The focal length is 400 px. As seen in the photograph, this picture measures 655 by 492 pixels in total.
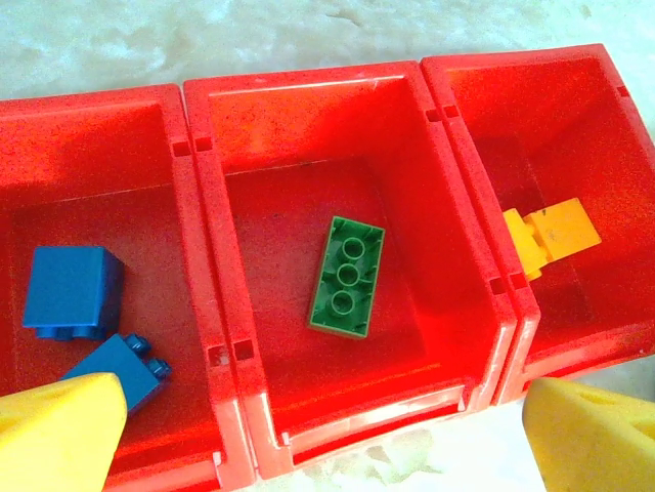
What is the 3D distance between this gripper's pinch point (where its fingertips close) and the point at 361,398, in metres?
0.113

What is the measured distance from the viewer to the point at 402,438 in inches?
8.92

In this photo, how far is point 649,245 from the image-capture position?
223 mm

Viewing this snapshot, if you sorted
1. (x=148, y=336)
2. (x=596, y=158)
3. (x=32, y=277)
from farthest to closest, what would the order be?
(x=596, y=158)
(x=148, y=336)
(x=32, y=277)

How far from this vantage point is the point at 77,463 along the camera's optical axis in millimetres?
77

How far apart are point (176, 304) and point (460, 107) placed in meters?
0.204

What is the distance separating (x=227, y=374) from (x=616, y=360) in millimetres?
218

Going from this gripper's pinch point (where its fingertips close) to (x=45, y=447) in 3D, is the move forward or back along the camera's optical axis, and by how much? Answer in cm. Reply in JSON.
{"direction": "back", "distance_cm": 2.5}

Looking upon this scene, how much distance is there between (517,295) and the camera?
0.176m

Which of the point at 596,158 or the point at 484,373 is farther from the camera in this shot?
the point at 596,158

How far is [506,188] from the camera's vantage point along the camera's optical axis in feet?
0.936

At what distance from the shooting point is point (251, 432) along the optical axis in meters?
0.159

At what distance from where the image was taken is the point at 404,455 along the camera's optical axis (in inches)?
8.82

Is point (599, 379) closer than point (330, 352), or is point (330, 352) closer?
point (330, 352)

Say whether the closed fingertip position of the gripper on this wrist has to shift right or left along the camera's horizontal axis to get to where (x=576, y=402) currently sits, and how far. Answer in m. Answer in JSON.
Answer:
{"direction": "right", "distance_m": 0.048}

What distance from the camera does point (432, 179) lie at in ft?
0.665

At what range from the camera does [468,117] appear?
0.258 metres

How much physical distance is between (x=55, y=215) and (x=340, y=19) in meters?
0.245

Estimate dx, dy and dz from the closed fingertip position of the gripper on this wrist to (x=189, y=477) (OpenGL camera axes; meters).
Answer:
(-0.057, -0.063, -0.076)

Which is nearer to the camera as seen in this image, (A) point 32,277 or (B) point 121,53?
(A) point 32,277

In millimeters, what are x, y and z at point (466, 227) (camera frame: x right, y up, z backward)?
(67, 10, -185)

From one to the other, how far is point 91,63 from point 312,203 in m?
0.176

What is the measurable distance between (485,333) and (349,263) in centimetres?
8.2

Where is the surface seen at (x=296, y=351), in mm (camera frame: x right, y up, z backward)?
(-14, -58, -229)

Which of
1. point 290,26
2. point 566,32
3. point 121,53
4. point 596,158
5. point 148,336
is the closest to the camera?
point 148,336

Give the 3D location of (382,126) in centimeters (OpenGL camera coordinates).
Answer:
(3.6, 7.2, -23.6)

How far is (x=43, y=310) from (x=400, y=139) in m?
0.199
